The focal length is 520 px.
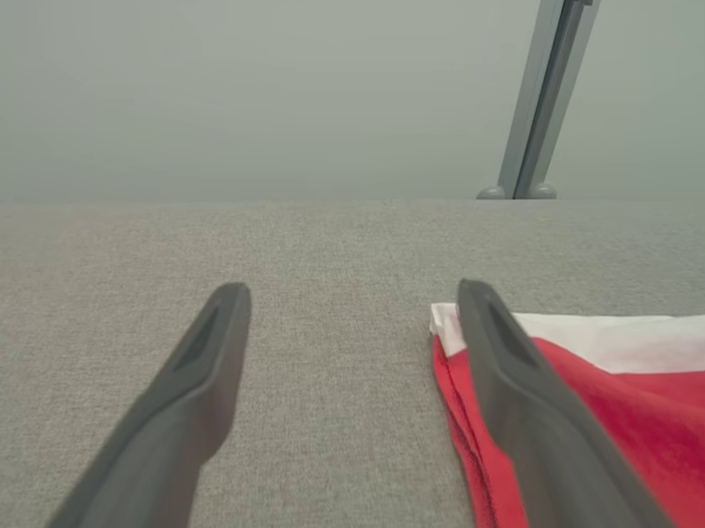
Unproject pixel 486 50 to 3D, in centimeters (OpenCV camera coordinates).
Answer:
(15.9, -25.4, 60.8)

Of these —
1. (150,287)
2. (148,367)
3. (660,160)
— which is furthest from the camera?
(660,160)

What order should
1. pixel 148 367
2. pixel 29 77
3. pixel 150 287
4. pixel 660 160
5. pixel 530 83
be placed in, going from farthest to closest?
pixel 660 160, pixel 530 83, pixel 29 77, pixel 150 287, pixel 148 367

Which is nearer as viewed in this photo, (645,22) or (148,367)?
(148,367)

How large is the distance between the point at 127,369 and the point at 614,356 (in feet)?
0.69

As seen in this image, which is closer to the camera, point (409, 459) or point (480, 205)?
point (409, 459)

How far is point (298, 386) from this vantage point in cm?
22.0

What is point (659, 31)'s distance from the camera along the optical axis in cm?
62.1

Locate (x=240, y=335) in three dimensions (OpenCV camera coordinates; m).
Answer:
(-0.020, 0.013, 0.094)

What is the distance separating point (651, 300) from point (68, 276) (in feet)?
1.05

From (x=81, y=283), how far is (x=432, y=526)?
0.701 feet

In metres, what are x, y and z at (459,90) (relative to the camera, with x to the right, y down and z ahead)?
(0.132, -0.213, 0.632)

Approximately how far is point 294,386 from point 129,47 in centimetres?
48.9

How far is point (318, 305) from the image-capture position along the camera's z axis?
10.48 inches

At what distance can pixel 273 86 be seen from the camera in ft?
1.97

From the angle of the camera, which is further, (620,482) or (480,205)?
(480,205)

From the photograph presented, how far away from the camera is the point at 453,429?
20.3cm

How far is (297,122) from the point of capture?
62.7 centimetres

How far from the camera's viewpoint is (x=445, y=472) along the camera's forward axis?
190mm

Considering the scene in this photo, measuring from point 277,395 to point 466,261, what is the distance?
0.489 feet

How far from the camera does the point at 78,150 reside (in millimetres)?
608

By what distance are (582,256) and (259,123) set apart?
1.395 feet

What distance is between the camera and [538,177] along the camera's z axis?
721 mm
